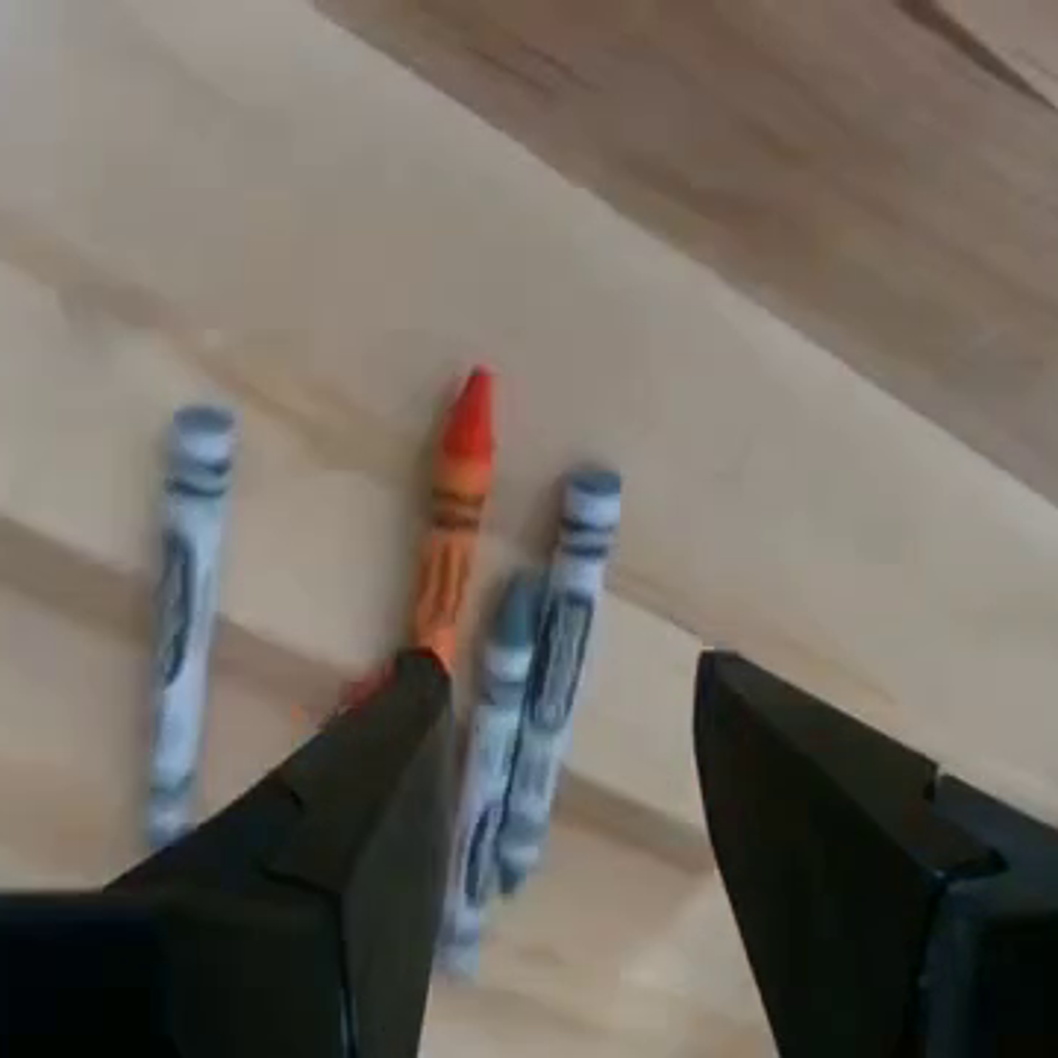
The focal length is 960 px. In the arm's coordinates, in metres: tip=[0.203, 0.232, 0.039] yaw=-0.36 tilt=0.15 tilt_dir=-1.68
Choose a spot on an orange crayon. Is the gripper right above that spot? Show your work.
Orange crayon: pixel (454, 515)
Where the gripper would land: (554, 492)
Error right in the image ≈ -0.015 m
Error up in the image ≈ -0.002 m
Image right, in the arm's axes = (cos(yaw), sin(yaw)) = (cos(-0.36), sin(-0.36)) = (0.936, -0.352)
Image up, in the arm's axes = (-sin(yaw), cos(yaw)) = (0.352, 0.936)
Move = error right × image right + error up × image up = -0.015 × (0.936, -0.352) + (-0.002) × (0.352, 0.936) = (-0.015, 0.003) m
Goal = tip + move = (0.203, 0.232) + (-0.015, 0.003) = (0.188, 0.235) m
Length of the move = √((-0.015)² + 0.003²) = 0.015 m
Lined up (within 0.02 m)? 0.015 < 0.02, so yes
